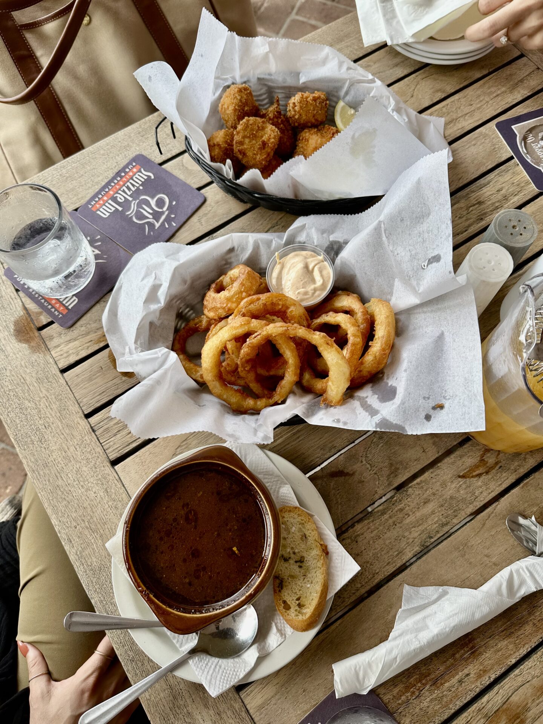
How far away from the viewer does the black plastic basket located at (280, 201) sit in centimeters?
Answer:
71.2 cm
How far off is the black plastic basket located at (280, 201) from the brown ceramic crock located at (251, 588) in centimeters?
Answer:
38.6 cm
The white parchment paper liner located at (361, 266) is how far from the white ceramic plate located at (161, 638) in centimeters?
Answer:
39.4 cm
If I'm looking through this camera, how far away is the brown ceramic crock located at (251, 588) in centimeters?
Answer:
53.6 cm
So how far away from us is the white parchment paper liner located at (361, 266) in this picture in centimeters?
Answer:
69.7 cm
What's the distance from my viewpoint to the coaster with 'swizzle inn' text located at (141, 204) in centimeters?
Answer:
78.6 cm
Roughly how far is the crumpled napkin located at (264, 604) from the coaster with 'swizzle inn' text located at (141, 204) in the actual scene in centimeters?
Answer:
45.7 cm
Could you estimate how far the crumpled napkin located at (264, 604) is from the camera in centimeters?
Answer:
58.8 cm
